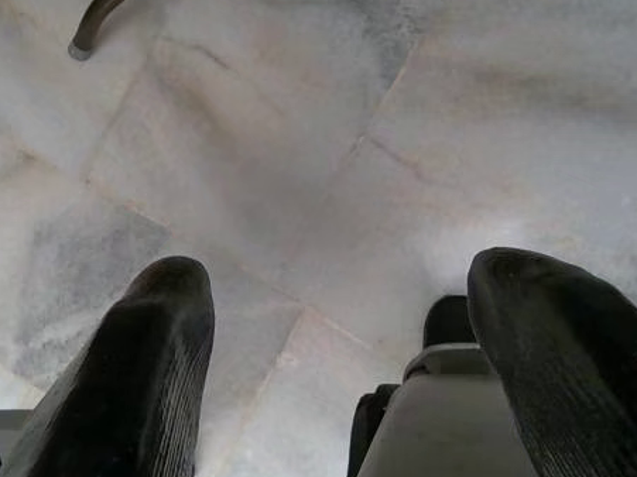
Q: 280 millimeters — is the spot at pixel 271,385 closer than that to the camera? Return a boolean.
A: false
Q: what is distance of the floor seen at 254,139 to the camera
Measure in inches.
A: 25.5 inches
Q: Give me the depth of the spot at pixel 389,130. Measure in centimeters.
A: 62.0 centimeters
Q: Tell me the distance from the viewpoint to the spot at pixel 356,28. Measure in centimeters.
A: 62.9 centimeters
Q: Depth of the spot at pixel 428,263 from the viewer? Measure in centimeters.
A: 60.8 centimeters
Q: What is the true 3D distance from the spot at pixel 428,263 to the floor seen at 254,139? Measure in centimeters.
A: 24.0 centimeters
